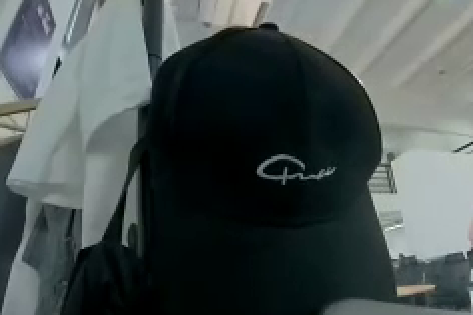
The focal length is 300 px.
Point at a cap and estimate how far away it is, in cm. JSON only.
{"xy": [265, 143], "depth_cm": 17.7}
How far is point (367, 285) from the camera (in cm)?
17.6
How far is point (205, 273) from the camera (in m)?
0.172
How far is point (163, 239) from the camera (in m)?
0.190
